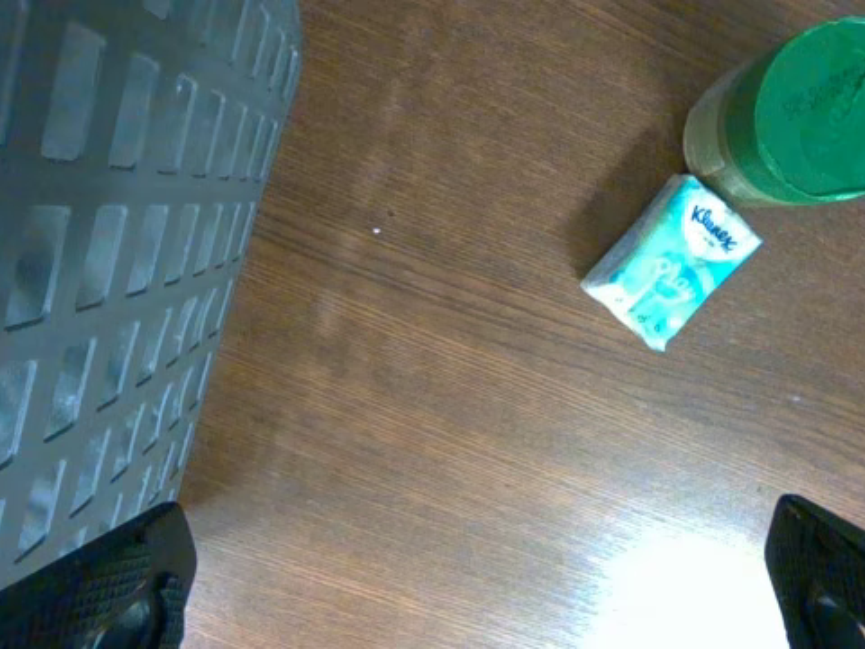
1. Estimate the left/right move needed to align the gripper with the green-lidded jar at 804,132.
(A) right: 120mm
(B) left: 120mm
A
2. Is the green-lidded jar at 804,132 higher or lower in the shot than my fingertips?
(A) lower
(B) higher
B
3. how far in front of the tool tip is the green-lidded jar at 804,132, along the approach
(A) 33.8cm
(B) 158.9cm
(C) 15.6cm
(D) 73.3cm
C
